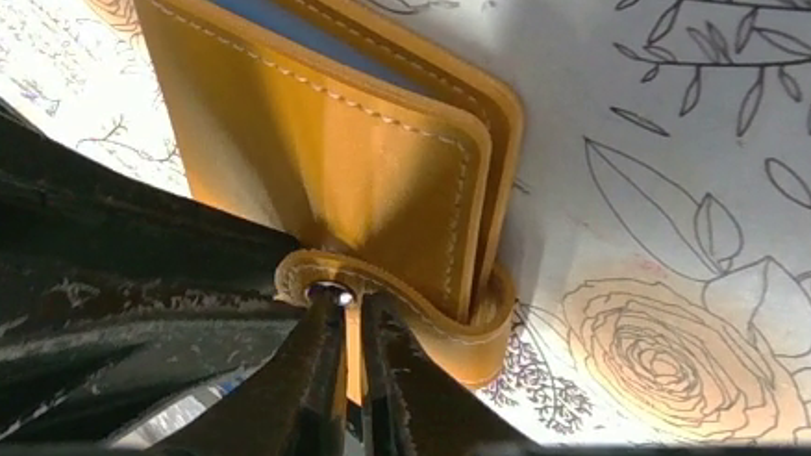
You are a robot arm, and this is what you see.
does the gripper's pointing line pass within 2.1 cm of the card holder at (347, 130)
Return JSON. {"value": false}
